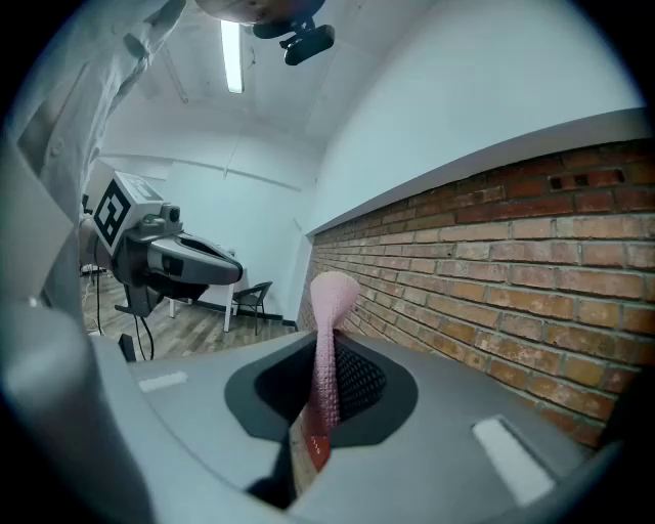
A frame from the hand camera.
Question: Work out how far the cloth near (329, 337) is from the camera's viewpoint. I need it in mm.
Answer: approx. 98 mm

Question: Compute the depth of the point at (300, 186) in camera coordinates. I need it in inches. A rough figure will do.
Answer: approx. 91 in

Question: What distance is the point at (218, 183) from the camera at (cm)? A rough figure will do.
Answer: approx. 194 cm

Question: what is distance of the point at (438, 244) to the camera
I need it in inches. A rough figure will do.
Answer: approx. 19 in

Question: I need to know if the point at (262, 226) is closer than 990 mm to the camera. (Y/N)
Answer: N

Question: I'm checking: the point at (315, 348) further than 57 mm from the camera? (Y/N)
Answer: Y

